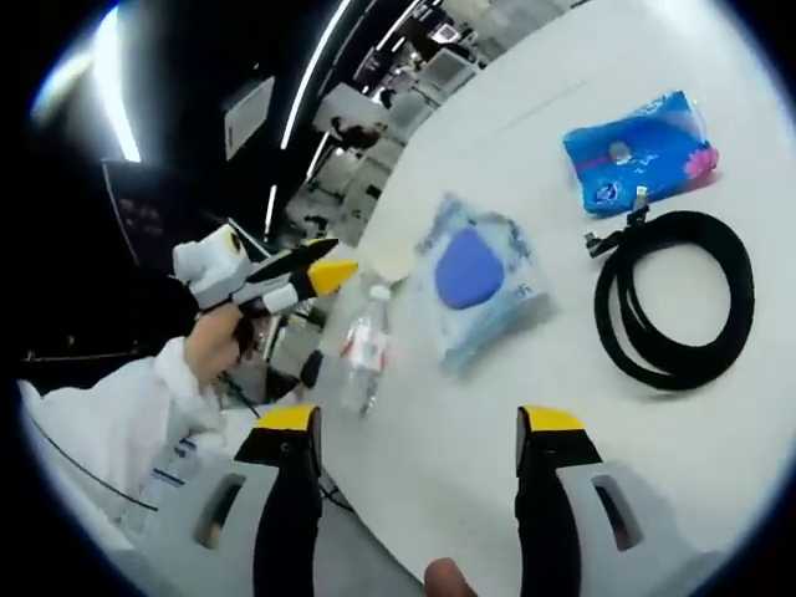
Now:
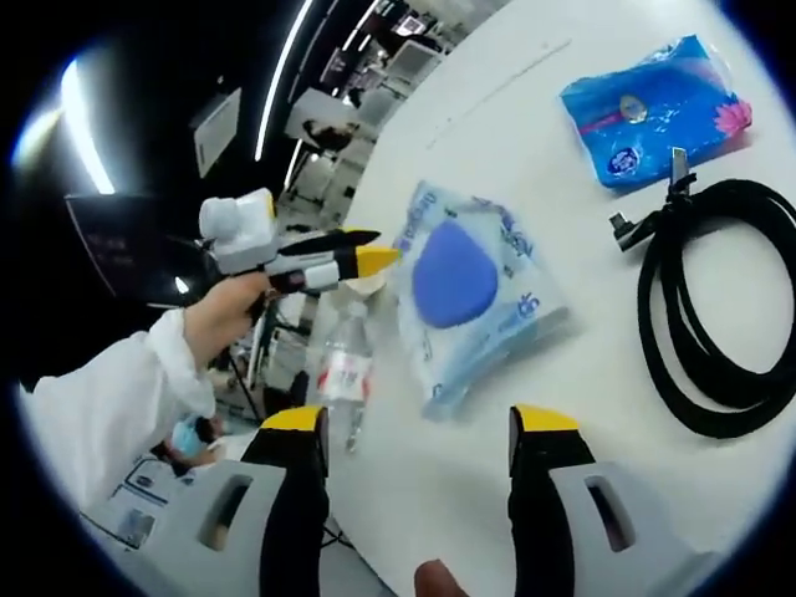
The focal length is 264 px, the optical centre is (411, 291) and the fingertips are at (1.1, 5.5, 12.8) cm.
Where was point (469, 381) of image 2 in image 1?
[475, 346]
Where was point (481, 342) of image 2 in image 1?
[486, 320]
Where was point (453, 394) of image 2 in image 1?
[462, 354]
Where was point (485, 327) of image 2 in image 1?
[489, 309]
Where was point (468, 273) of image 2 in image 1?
[481, 268]
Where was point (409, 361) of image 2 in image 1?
[428, 332]
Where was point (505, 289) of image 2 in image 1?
[508, 281]
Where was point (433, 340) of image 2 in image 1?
[448, 318]
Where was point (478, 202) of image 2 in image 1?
[494, 215]
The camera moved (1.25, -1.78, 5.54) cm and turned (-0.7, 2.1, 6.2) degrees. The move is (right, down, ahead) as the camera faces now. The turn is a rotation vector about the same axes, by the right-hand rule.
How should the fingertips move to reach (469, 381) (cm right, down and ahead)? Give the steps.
In image 1: (475, 346)
Lens distortion: too large to triangulate
Estimated depth ~ 13.5 cm
Right of the camera ~ 3.1 cm
Down from the camera ~ 4.9 cm
From the fingertips = (right, down, depth) - fingertips = (3.1, 4.9, 13.5) - (1.1, 5.5, 12.8) = (2.0, -0.6, 0.7) cm
Between the fingers? maybe
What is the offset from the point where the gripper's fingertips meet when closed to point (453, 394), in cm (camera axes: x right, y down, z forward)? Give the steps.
In image 1: (462, 354)
Lens distortion: too large to triangulate
Estimated depth ~ 13.8 cm
Right of the camera ~ 2.3 cm
Down from the camera ~ 5.8 cm
From the fingertips = (right, down, depth) - fingertips = (2.3, 5.8, 13.8) - (1.1, 5.5, 12.8) = (1.2, 0.3, 1.0) cm
Between the fingers? maybe
